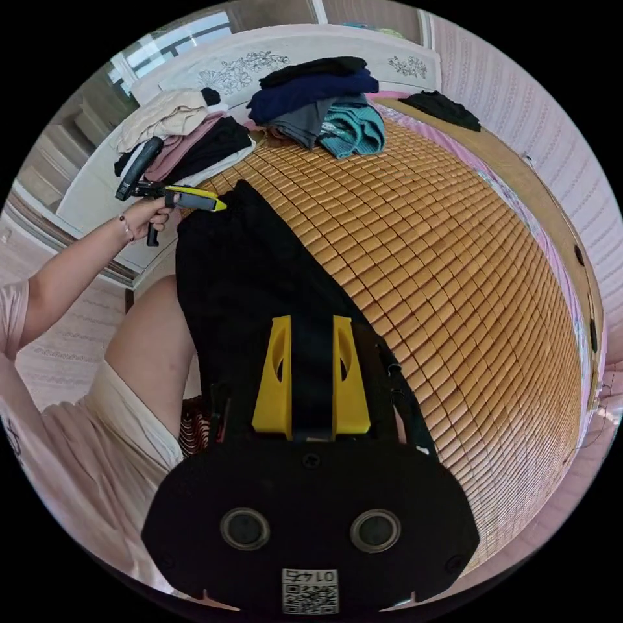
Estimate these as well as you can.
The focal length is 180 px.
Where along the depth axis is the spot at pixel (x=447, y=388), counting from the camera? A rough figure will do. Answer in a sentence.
The range from the camera to the spot at pixel (x=447, y=388) is 10 inches.

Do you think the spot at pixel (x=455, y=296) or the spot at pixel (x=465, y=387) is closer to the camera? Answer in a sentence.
Depth-wise, of the spot at pixel (x=455, y=296) and the spot at pixel (x=465, y=387), the nearer is the spot at pixel (x=465, y=387).

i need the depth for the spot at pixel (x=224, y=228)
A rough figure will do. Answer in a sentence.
The spot at pixel (x=224, y=228) sits 14 inches from the camera.

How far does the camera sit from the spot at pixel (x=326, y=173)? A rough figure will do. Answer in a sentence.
From the viewpoint of this photo, the spot at pixel (x=326, y=173) is 15 inches away.

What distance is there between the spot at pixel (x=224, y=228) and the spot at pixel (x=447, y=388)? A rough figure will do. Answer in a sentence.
The spot at pixel (x=224, y=228) and the spot at pixel (x=447, y=388) sit about 22 inches from each other.

